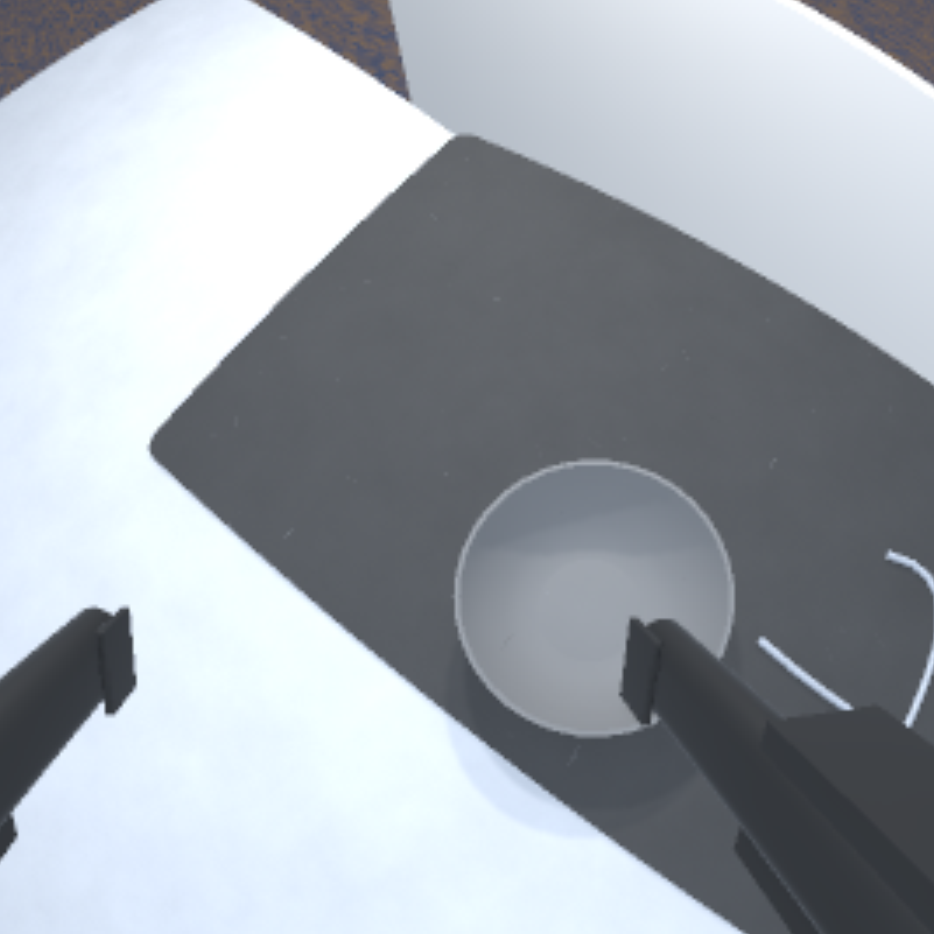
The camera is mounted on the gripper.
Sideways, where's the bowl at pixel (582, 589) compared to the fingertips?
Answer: Right by 0.125 meters
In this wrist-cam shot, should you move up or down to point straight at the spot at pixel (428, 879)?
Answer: Down
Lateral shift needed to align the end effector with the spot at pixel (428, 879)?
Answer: Right by 0.027 meters
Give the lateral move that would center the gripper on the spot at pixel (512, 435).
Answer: Right by 0.090 meters
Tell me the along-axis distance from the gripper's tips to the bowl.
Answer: About 0.287 meters
